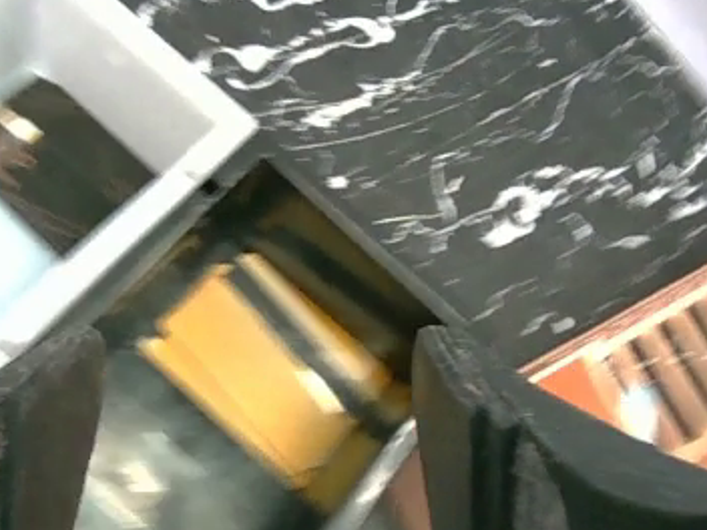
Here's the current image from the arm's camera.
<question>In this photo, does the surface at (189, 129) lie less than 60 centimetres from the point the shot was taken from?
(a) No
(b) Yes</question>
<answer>b</answer>
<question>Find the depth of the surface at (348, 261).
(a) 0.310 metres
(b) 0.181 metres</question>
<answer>a</answer>
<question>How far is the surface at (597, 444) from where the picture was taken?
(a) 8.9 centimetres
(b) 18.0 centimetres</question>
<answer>a</answer>
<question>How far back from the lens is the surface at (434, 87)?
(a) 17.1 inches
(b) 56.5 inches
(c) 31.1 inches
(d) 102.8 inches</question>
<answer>a</answer>
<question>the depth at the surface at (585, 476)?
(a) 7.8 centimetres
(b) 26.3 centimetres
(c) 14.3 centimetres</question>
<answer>a</answer>
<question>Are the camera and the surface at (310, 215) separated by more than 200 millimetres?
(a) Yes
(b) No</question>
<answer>a</answer>
